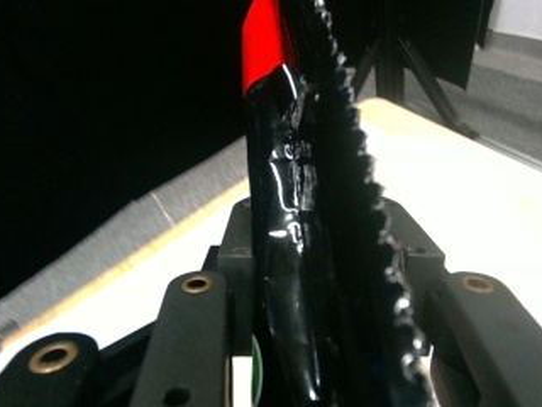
Operator: Distance of point (492, 66) from the lens in inches? Tell me briefly.
Robot: The depth is 58.2in.
Operator: Tell me how far it is between point (473, 29) and point (497, 239). (in inches) Tell me briefly.
Robot: Around 39.1in, point to point.
Operator: is point (497, 239) nearer to camera compared to point (53, 100)
Robot: Yes
Operator: I need the actual distance from point (444, 177) to point (505, 136), not the on-screen one. (in inches) Tell me briefly.
Robot: The distance is about 42.5in.
Operator: Report the depth value at point (473, 29). (in inches) Tell me briefly.
Robot: Estimated at 41.1in.
Operator: Find the depth of point (16, 195). (in inches) Tell me briefly.
Robot: Maybe 42.5in.
